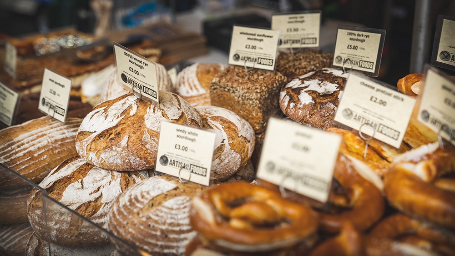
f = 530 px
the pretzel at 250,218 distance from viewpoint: 61 centimetres.
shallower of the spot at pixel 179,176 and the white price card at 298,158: The white price card at 298,158.
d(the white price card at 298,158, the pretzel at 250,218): 10 centimetres.
